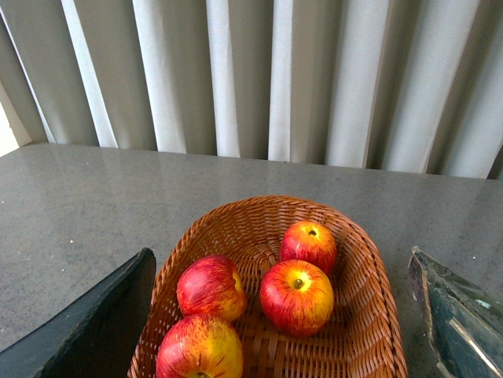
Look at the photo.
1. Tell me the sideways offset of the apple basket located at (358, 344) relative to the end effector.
It comes to 97 mm to the right.
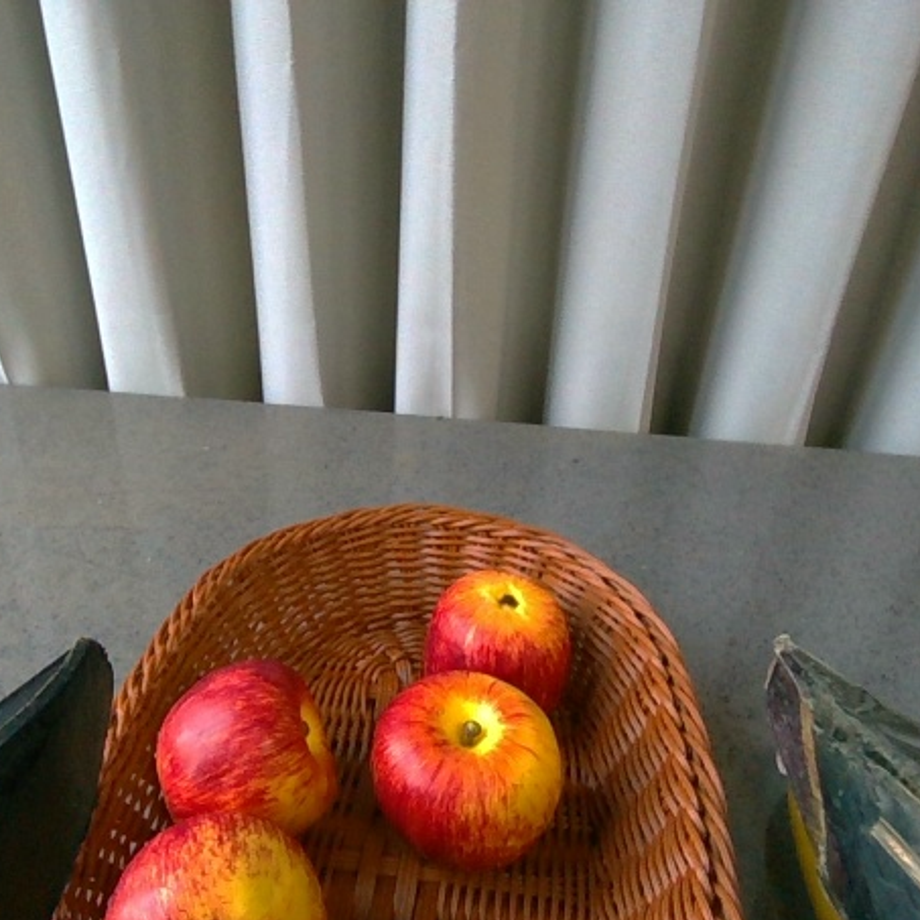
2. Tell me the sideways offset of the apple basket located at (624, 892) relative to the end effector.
It comes to 92 mm to the right.
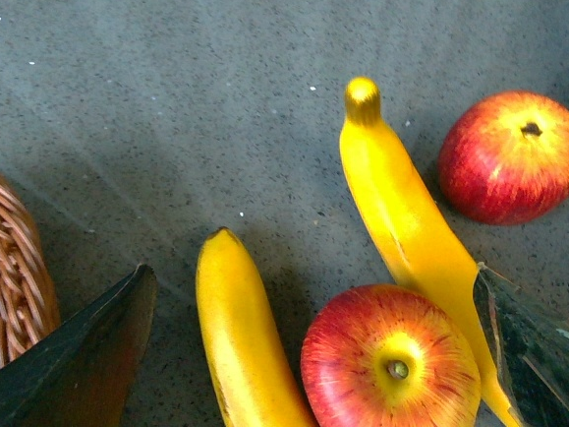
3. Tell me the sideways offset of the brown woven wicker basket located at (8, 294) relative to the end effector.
It comes to 122 mm to the left.
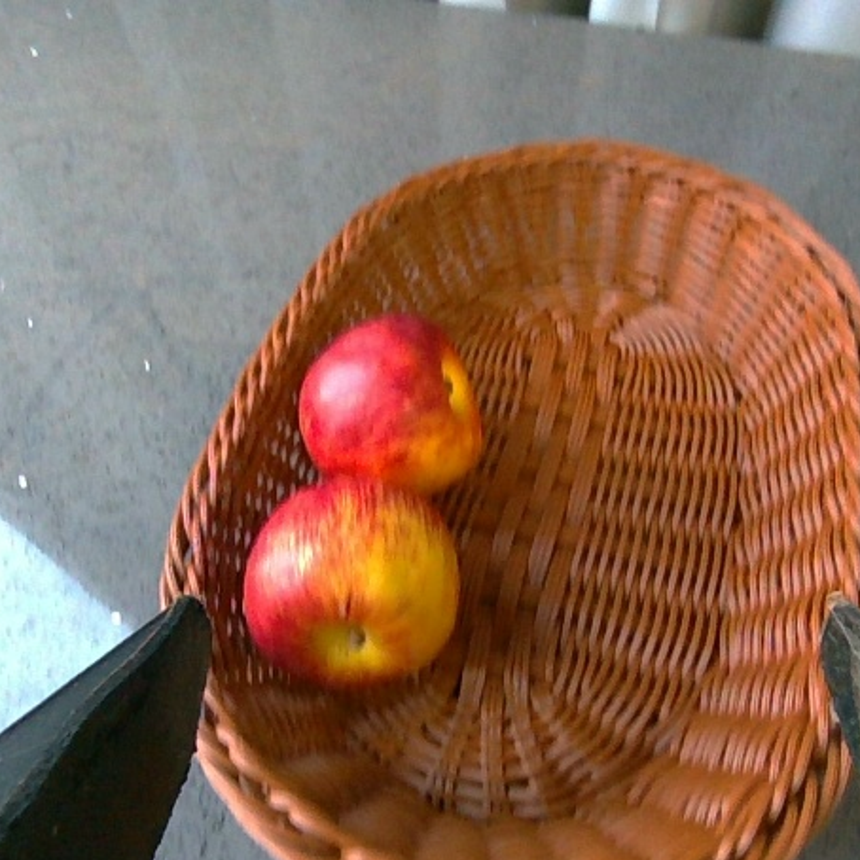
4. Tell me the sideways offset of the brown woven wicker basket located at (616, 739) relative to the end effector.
It comes to 53 mm to the right.
